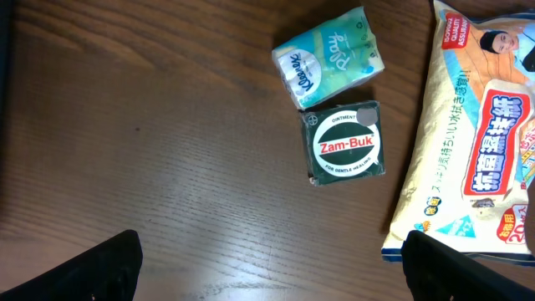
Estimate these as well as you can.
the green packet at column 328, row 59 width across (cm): 5
